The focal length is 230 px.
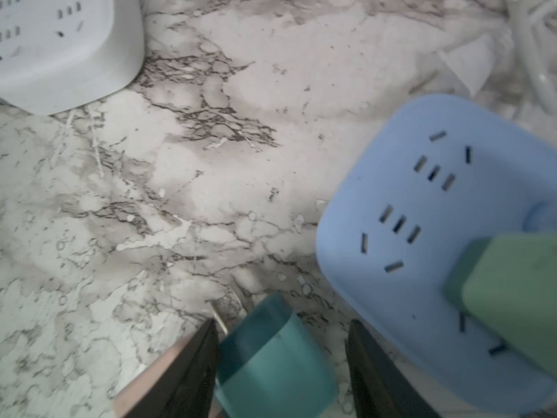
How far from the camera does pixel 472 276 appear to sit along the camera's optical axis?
0.073 metres

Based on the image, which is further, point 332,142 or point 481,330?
point 332,142

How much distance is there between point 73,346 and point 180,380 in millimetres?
116

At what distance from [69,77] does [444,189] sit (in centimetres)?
21.1

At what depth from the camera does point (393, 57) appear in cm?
13.6

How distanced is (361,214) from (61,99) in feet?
0.652

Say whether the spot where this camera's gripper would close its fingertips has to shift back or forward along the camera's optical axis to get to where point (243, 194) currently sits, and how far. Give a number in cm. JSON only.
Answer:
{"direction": "forward", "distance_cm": 4.1}

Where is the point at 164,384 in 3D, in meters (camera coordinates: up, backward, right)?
(-0.045, -0.067, -0.031)

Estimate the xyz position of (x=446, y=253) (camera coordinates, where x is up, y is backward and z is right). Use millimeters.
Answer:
(-16, -89, 65)

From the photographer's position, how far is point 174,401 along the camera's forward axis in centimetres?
6.3

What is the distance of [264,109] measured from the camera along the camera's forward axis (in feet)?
0.473

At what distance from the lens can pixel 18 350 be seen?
0.143 m

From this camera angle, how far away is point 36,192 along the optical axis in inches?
6.32

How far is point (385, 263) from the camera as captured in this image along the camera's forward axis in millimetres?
91

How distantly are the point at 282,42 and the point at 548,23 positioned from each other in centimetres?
15.4

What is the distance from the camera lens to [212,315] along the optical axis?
12.9 cm

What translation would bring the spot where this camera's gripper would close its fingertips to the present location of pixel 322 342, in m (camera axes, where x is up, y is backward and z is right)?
(-0.015, -0.022, 0.020)

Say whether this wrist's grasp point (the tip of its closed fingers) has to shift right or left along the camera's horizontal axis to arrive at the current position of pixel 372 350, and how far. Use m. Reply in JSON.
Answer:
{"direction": "right", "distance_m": 0.029}

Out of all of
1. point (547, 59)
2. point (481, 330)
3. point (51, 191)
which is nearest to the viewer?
point (481, 330)

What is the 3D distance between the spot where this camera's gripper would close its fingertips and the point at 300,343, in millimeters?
8

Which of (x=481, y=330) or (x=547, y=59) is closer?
(x=481, y=330)

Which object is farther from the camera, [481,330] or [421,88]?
[421,88]

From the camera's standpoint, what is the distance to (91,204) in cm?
15.2

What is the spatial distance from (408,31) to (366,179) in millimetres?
108

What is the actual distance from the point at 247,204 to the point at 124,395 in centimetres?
9.8

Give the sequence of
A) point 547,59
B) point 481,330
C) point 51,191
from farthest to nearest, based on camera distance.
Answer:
point 51,191
point 547,59
point 481,330

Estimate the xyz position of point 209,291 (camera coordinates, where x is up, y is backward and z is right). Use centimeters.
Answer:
(-4.2, -13.1, -3.8)
